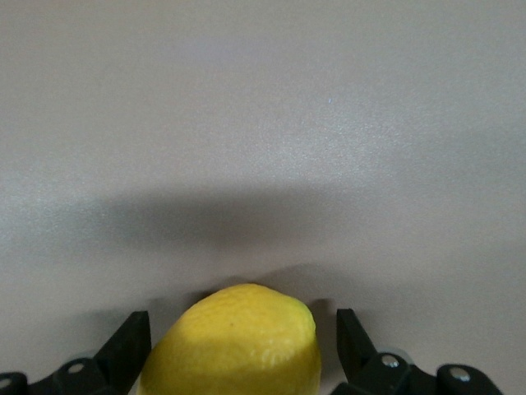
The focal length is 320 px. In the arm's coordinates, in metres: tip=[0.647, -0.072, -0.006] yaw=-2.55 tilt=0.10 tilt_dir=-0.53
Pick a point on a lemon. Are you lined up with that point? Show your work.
Lemon: at (245, 341)
Spot straight below the gripper: (244, 314)
Offset right in the image ≈ 0.005 m
Offset up in the image ≈ 0.007 m, after correcting for the viewing angle (in raw pixels, the point is below the landing spot)
Image right, in the arm's axes = (cos(yaw), sin(yaw)) = (cos(-2.55), sin(-2.55)) = (-0.830, -0.558)
Image up, in the arm's axes = (-sin(yaw), cos(yaw)) = (0.558, -0.830)
Move = offset right · image right + offset up · image up = 0.005 · (-0.830, -0.558) + 0.007 · (0.558, -0.830) = (0.000, -0.009) m
Target = tip + move = (0.647, -0.072) + (0.000, -0.009) = (0.647, -0.081) m
Length of the move = √(0.000² + (-0.009)²) = 0.009 m
Lined up (within 0.02 m)? 0.009 < 0.02, so yes
